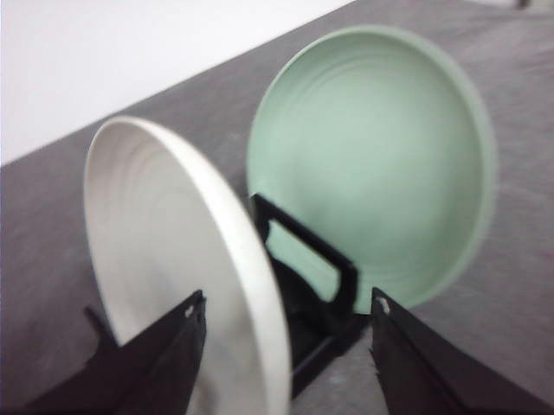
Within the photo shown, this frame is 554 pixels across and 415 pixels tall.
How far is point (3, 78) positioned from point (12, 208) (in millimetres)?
164

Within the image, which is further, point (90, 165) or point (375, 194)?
point (375, 194)

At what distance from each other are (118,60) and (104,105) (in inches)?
2.55

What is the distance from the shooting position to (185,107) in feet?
1.838

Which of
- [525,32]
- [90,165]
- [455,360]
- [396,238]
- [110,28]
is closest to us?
[455,360]

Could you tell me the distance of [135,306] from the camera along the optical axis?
28.4 centimetres

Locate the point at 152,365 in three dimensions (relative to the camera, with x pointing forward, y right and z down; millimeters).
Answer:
(84, -29, 34)

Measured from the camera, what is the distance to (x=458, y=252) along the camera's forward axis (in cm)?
24.0

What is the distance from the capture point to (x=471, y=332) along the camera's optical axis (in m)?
0.292

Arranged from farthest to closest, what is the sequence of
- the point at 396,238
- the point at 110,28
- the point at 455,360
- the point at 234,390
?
the point at 110,28 → the point at 396,238 → the point at 234,390 → the point at 455,360

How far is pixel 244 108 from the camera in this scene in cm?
54.1

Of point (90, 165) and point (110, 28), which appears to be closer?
point (90, 165)

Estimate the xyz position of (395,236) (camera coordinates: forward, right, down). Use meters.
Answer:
(0.290, 0.079, 0.022)

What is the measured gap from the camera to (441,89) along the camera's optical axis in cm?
24.5

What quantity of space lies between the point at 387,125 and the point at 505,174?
0.185 meters

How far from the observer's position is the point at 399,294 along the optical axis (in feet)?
0.884

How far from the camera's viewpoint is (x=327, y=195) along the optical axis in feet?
1.084

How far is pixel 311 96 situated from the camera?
320 mm

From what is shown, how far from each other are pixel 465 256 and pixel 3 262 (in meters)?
0.418

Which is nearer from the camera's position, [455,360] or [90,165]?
[455,360]

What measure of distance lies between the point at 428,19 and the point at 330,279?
0.576 metres

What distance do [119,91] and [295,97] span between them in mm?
358

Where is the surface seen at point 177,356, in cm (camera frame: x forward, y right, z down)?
(9.8, -2.8, 3.7)
